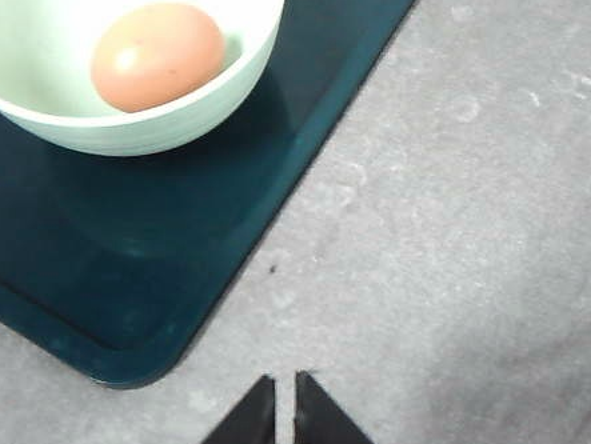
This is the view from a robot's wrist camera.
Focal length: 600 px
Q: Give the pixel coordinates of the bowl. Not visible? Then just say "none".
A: [180, 118]
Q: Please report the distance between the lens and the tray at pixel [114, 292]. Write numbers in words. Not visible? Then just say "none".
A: Twenty-four centimetres
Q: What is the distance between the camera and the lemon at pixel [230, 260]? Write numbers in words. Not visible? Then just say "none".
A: none
